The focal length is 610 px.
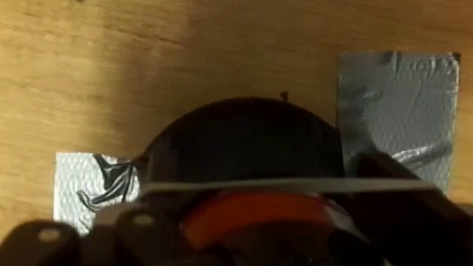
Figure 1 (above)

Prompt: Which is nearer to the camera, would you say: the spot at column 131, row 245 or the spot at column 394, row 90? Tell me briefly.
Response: Going with the spot at column 131, row 245.

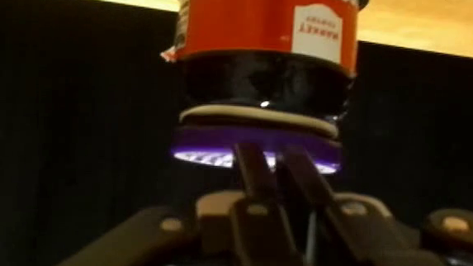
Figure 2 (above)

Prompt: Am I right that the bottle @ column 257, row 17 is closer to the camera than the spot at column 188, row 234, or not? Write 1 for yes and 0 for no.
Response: 0

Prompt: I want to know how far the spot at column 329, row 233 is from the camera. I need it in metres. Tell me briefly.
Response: 0.130m.

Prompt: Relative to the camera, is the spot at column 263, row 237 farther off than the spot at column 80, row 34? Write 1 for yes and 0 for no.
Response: 0

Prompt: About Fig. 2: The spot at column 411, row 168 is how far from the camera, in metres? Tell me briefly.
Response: The spot at column 411, row 168 sits about 0.751m away.

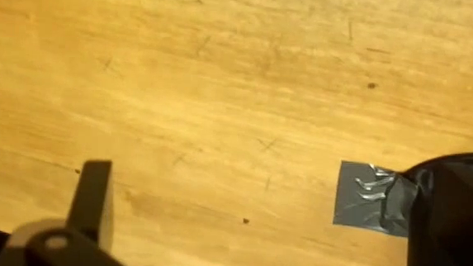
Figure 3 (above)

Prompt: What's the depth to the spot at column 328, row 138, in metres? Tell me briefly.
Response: Roughly 0.365m.

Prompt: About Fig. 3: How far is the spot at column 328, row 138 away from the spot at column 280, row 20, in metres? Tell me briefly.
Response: roughly 0.091m

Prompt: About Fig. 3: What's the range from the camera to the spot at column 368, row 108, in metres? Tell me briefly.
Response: Maybe 0.339m.

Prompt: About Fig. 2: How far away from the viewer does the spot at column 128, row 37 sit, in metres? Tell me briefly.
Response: The camera is 0.669m from the spot at column 128, row 37.

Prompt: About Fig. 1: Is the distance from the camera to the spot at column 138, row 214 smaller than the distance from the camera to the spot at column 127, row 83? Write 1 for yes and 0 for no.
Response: 1

